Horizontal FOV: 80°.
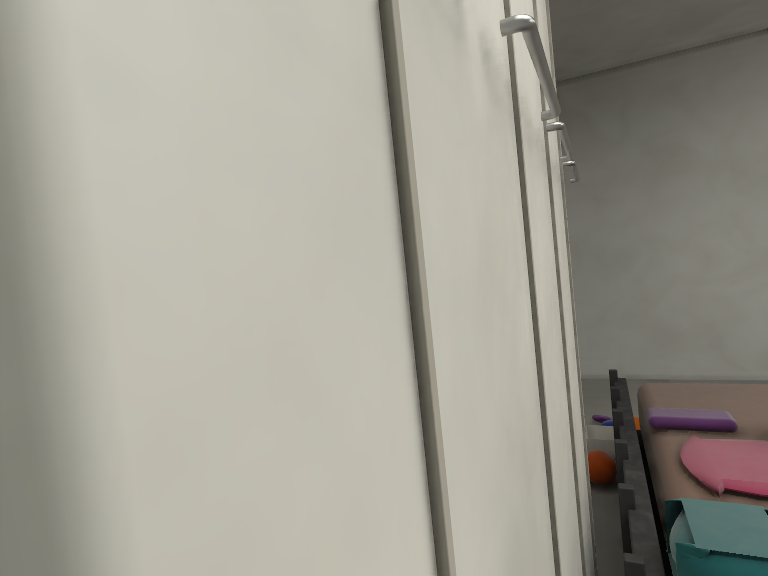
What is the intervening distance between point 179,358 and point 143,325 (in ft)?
0.04

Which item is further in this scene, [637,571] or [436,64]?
[637,571]

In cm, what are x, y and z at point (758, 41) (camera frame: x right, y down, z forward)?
(284.8, -187.4, 347.0)

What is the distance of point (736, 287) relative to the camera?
366.0 cm

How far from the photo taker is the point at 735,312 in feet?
12.06

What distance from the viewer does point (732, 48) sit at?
139.35 inches

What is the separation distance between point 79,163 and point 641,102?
15.107ft

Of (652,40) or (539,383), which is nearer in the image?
(539,383)

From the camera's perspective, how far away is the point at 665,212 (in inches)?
150.44

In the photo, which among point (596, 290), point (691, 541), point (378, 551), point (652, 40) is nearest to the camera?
point (378, 551)

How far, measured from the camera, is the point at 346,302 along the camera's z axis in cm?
18.5

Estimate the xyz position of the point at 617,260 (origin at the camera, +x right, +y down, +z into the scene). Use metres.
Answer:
(2.049, -0.241, 4.004)

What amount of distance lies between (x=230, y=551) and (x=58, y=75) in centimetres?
11.9

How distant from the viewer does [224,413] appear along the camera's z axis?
0.12 meters

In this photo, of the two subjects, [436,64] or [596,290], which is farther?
[596,290]

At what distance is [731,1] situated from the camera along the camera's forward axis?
2.98 meters

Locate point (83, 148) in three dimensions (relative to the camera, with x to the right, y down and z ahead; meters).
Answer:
(-0.062, -0.029, 0.094)

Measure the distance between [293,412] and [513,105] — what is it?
0.61 metres

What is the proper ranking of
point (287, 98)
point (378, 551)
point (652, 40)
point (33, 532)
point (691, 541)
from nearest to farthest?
point (33, 532) → point (287, 98) → point (378, 551) → point (691, 541) → point (652, 40)

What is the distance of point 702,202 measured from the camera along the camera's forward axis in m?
3.71

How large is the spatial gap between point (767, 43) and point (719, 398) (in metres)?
3.11

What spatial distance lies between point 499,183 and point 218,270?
431 mm

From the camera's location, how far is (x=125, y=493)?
97 mm
